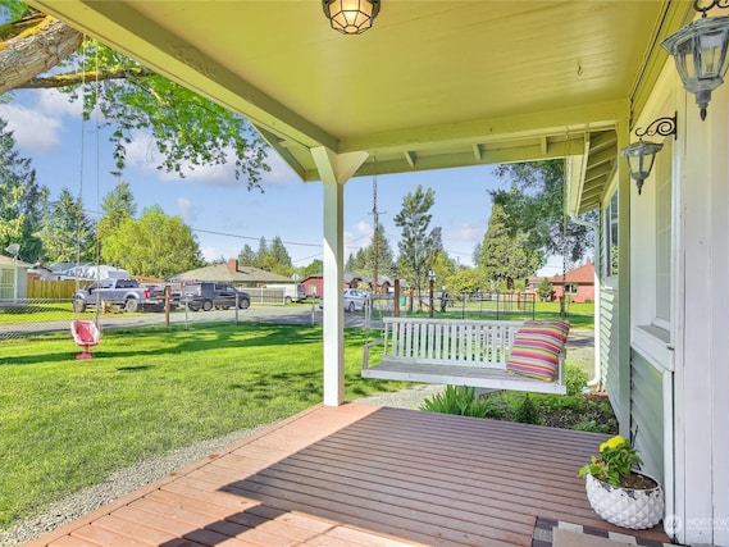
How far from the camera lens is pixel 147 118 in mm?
5555

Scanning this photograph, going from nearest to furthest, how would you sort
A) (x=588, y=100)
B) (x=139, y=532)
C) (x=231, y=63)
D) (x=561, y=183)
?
(x=139, y=532)
(x=231, y=63)
(x=588, y=100)
(x=561, y=183)

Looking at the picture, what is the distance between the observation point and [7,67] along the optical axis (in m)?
2.66

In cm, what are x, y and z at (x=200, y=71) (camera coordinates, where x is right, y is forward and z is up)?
(-83, 210, 102)

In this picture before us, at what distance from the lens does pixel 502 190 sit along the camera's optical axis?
9.73 metres

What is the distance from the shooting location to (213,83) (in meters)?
2.22

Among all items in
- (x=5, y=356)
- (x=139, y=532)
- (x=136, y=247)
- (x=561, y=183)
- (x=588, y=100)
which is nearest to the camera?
(x=139, y=532)

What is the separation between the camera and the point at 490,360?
3.94 m

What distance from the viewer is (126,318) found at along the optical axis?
4648 mm

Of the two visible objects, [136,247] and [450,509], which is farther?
[136,247]

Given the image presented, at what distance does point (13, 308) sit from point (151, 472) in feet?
5.69

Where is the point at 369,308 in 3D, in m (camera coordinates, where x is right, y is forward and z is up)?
(0.10, 8.68, -0.71)

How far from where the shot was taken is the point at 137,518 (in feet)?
6.44

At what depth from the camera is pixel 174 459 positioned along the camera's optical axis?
3319mm

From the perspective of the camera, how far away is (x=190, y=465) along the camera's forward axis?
261 cm

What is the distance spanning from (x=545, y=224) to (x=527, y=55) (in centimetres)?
767

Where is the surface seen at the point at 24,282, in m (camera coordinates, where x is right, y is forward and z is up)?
(-2.74, 3.29, -0.07)

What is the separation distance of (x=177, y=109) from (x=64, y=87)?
1.51m

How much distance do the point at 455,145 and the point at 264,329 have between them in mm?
5333

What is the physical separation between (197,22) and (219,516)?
228 centimetres

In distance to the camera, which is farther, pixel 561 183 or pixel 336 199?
pixel 561 183

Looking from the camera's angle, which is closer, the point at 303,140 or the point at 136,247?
the point at 303,140

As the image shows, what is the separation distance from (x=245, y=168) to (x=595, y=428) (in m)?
6.22
